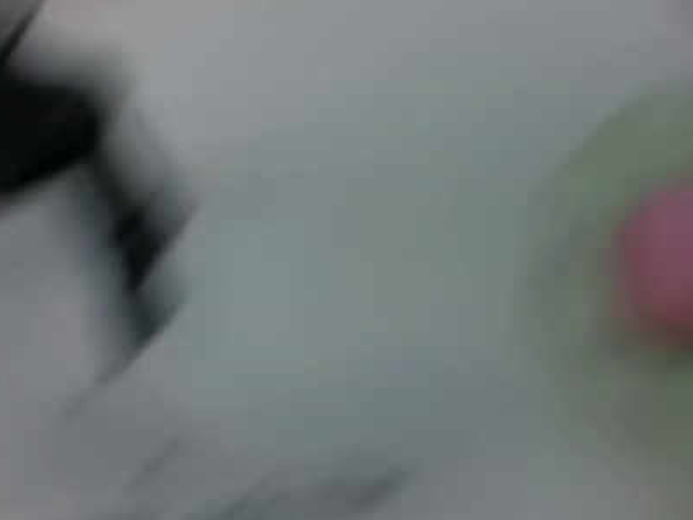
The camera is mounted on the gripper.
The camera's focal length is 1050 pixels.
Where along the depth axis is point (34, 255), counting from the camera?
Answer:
around 46.6 cm
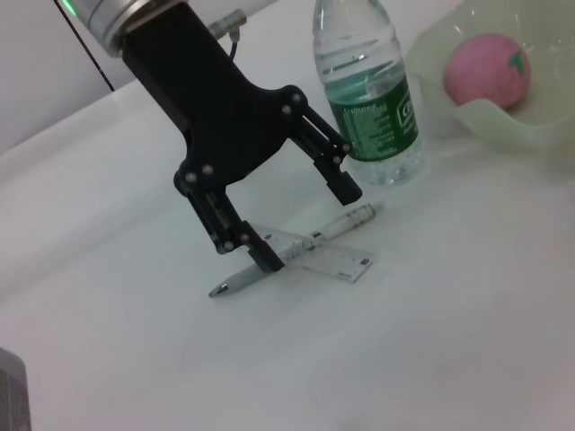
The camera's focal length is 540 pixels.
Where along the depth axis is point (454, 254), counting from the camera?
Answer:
around 36.4 cm
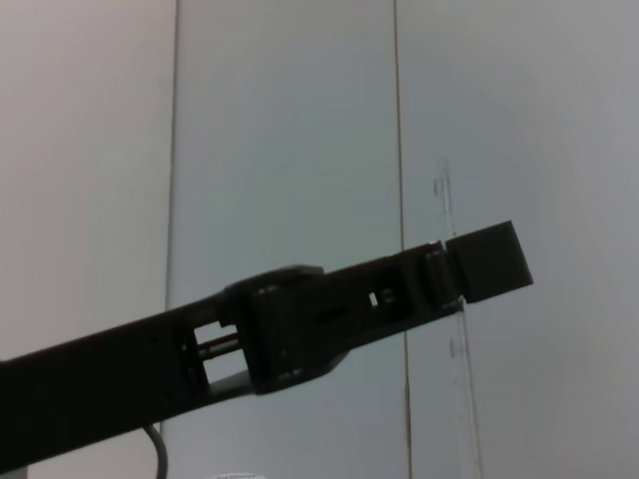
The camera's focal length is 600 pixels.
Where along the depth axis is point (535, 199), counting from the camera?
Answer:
around 45.7 cm
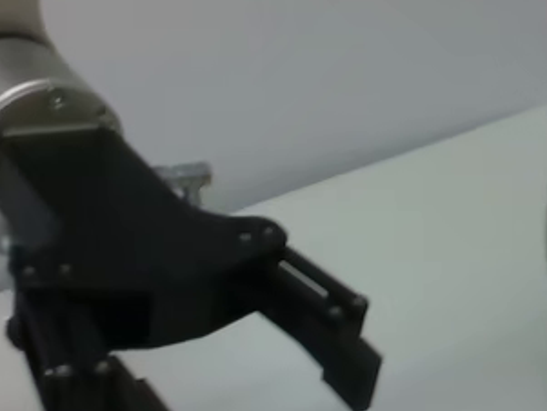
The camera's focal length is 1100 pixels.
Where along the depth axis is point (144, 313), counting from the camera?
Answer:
around 33.9 cm
